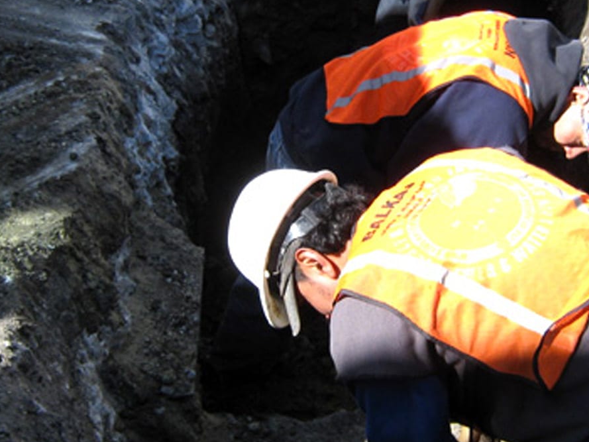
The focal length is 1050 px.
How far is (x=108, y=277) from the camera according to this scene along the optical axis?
3.37 m

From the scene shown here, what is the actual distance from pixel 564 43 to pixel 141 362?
5.96 feet

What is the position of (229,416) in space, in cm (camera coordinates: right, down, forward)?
(-23, 70, 381)

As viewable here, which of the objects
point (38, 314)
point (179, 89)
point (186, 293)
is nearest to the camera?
point (38, 314)

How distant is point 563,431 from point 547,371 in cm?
26

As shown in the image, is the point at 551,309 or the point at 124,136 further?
the point at 124,136

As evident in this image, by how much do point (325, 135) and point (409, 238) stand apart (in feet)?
4.16

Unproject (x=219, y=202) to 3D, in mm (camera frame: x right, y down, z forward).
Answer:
(-371, -95, 5258)

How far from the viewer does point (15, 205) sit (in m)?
3.31

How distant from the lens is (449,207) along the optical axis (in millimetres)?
2468

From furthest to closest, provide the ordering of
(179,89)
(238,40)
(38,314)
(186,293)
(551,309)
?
1. (238,40)
2. (179,89)
3. (186,293)
4. (38,314)
5. (551,309)

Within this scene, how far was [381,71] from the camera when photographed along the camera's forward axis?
354 centimetres

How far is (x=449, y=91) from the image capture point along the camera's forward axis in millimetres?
3427

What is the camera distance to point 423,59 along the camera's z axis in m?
3.48

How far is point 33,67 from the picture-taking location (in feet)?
12.9

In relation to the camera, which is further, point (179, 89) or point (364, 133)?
point (179, 89)

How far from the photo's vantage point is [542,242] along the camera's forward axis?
2.38 meters

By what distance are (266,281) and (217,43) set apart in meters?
2.63

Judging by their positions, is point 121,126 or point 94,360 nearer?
point 94,360

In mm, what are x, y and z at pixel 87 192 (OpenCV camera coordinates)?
(-672, -95, 3451)

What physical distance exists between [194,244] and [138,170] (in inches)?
19.3

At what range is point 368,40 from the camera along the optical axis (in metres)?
5.92

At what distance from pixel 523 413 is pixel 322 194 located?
74 centimetres
